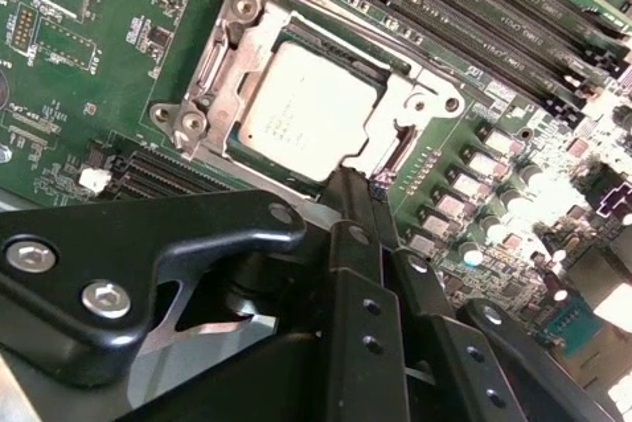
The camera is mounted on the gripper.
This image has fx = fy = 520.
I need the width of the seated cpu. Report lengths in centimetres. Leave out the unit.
4.2
